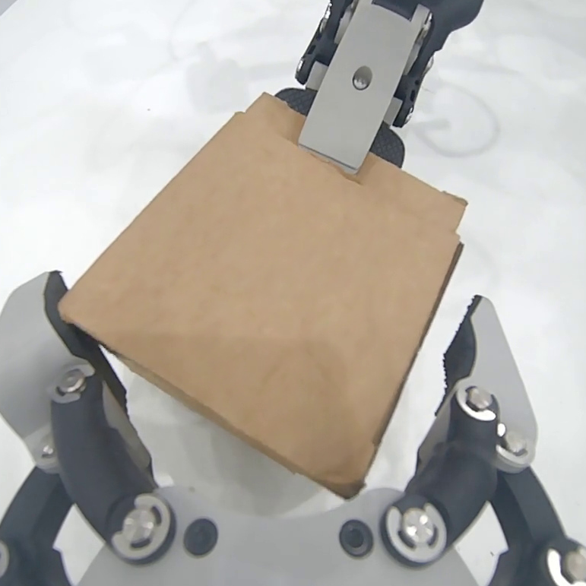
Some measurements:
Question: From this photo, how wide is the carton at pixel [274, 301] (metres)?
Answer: It measures about 0.086 m.

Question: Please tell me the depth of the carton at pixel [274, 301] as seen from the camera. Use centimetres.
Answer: Maybe 9.9 cm.

